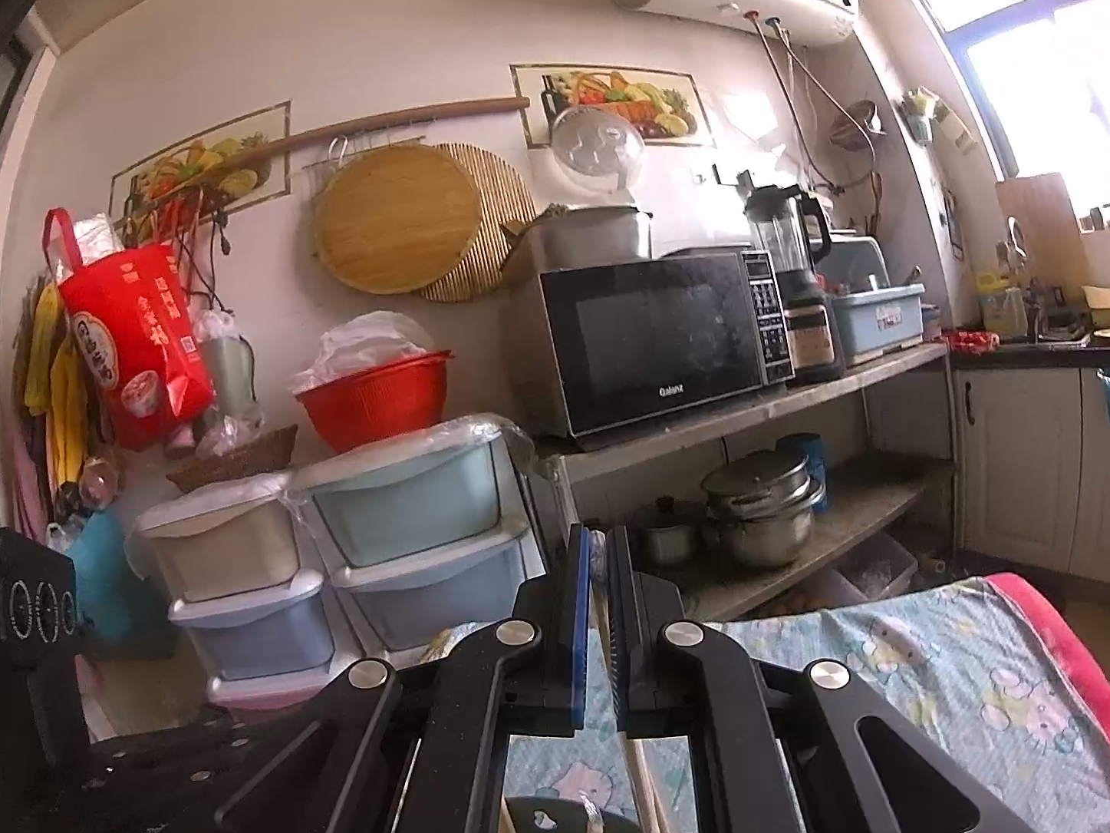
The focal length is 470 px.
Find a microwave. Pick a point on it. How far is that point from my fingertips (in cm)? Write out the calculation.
Where the fingertips would meet: at (600, 554), depth ≈ 12.9 cm
Microwave: at (607, 347), depth ≈ 72.8 cm
Forward = object depth − fingertip depth = 72.8 − 12.9 = 59.9 cm
Right of the fingertips ≈ 1.6 cm
Down from the fingertips ≈ -15.6 cm
Straight-line distance = √(forward² + right² + down²) = √(59.9² + 1.6² + (-15.6)²) = 61.9 cm
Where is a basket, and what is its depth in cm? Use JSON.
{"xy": [402, 395], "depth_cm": 67.6}
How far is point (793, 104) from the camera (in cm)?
123.7
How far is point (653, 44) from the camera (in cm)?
113.1
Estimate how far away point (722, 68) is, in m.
1.220
